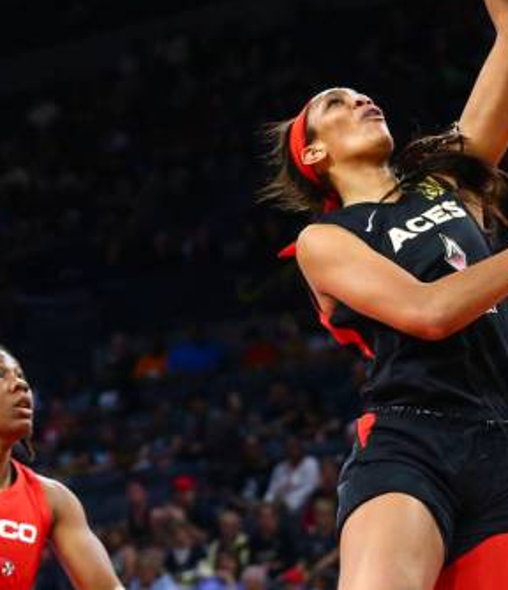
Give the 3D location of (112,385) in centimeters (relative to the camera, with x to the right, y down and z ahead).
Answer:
(-151, 97, 1973)

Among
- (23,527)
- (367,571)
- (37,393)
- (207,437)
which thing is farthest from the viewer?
(37,393)

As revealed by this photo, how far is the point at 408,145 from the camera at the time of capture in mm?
4906

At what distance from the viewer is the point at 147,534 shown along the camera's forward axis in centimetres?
1576

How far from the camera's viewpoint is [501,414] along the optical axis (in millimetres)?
4465

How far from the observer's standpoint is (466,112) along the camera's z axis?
497 cm

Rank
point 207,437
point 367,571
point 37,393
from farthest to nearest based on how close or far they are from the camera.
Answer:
point 37,393 > point 207,437 > point 367,571

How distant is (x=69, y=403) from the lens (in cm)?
1983

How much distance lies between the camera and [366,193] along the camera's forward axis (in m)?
4.82

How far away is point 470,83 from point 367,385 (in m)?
16.3

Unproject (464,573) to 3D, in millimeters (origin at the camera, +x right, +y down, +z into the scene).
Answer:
(488, 643, 4300)

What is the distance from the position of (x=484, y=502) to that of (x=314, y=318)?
1515cm

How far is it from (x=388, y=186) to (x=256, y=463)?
38.1ft

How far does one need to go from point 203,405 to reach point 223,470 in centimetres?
141

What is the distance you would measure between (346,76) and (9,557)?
17.3 m

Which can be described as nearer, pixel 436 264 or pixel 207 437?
pixel 436 264

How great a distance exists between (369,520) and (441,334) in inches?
18.0

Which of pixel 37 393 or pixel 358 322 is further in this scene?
pixel 37 393

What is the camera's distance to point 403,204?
4.68 metres

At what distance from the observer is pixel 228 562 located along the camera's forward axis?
1457cm

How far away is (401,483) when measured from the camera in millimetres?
4263

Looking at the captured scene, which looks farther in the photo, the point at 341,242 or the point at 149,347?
the point at 149,347

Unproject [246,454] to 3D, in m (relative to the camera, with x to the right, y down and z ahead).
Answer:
(-0.07, 1.42, 16.48)
